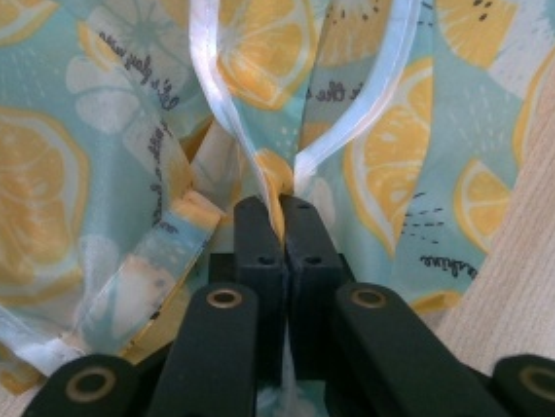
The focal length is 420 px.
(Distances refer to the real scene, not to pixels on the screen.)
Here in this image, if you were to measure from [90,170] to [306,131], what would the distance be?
5.9 cm

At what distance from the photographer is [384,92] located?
11.8cm

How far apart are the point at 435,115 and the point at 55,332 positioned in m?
0.108

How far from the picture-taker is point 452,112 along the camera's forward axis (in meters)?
0.118

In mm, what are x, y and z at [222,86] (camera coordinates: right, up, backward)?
(-15, 33, -115)

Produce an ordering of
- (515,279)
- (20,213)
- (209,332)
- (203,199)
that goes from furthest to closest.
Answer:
(515,279), (203,199), (20,213), (209,332)

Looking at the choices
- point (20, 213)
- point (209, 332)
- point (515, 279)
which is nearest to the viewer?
point (209, 332)

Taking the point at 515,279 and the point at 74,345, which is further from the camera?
the point at 515,279

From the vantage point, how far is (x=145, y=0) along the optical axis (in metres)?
0.124

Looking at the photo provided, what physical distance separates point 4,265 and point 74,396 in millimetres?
47

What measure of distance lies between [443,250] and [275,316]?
0.056 m

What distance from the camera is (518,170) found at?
129 mm

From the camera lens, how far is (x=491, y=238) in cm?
12.3

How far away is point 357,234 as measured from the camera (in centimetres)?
10.8

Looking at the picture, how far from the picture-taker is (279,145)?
0.374 feet

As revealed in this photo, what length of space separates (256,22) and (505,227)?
0.309 ft

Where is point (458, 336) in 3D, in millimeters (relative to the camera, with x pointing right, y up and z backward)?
(50, -36, -124)

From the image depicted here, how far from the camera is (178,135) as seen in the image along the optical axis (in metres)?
0.126

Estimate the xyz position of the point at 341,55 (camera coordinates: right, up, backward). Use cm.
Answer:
(1.8, 4.3, -12.1)

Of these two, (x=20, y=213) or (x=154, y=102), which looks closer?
(x=20, y=213)

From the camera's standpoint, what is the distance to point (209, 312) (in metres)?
0.066

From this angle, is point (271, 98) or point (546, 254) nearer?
point (271, 98)
